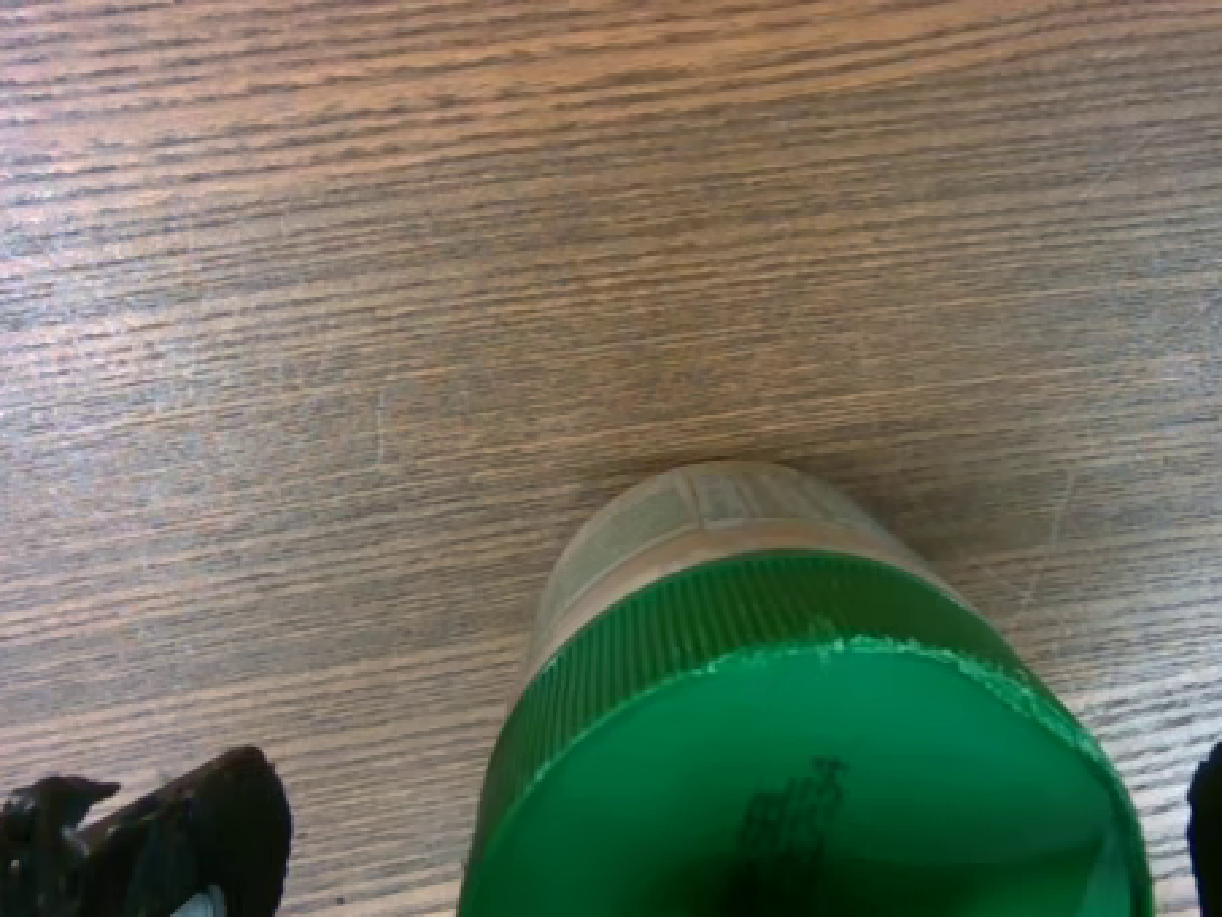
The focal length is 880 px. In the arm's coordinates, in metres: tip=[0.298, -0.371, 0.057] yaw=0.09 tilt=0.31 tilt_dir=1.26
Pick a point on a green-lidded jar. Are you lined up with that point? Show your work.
Green-lidded jar: pixel (799, 786)
Where the gripper would land: (736, 797)
Error right in the image: about 0.003 m
Error up in the image: about 0.012 m
Image right, in the arm's axes = (cos(yaw), sin(yaw)) = (cos(0.09), sin(0.09)) = (0.996, 0.090)
Image up, in the arm's axes = (-sin(yaw), cos(yaw)) = (-0.090, 0.996)
Move = error right * image right + error up * image up = 0.003 * (0.996, 0.090) + 0.012 * (-0.090, 0.996) = (0.002, 0.012) m
New position = tip + move = (0.298, -0.371) + (0.002, 0.012) = (0.300, -0.359) m
Length of the move = sqrt(0.002^2 + 0.012^2) = 0.012 m
Lined up (within 0.02 m)? 0.012 < 0.02, so yes
